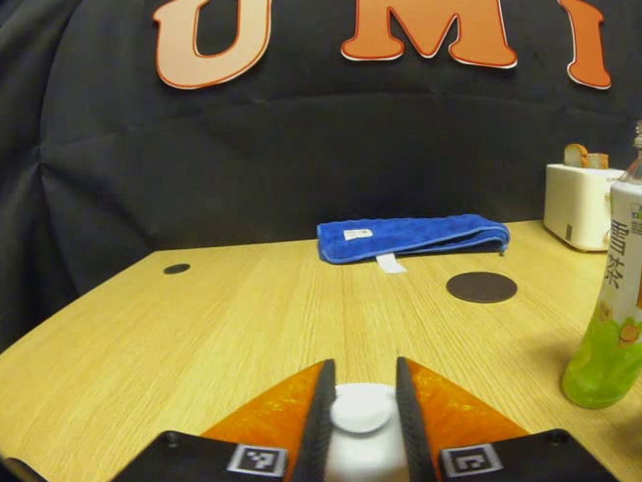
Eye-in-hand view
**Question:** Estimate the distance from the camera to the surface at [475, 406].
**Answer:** 9 cm.

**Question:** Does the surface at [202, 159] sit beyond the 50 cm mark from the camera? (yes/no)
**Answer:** Yes.

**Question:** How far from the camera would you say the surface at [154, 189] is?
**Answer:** 62 cm.

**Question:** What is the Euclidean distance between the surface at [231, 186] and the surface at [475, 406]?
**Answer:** 62 cm.

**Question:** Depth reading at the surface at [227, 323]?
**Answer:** 35 cm.

